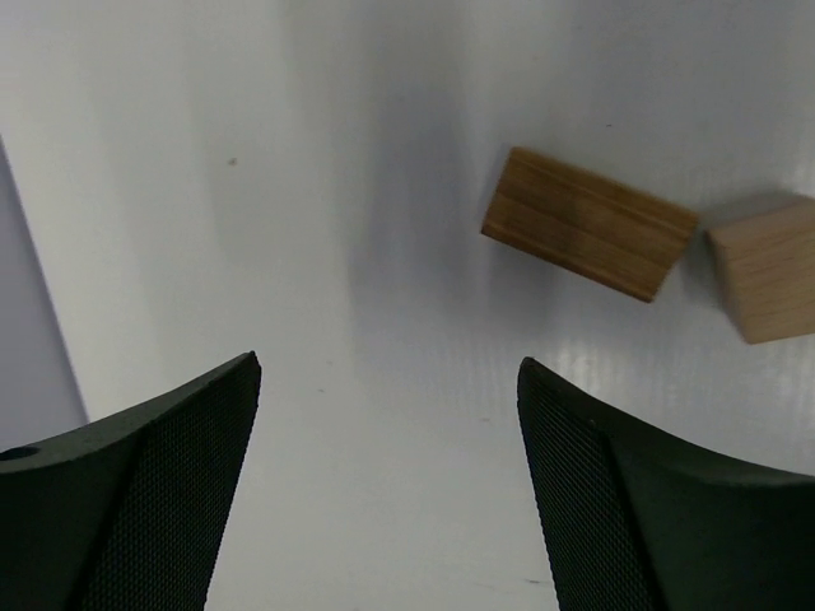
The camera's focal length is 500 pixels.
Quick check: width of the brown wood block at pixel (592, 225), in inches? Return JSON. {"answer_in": 1.2}
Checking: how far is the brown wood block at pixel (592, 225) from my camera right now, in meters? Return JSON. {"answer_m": 0.155}
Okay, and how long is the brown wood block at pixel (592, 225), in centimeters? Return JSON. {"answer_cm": 5.9}
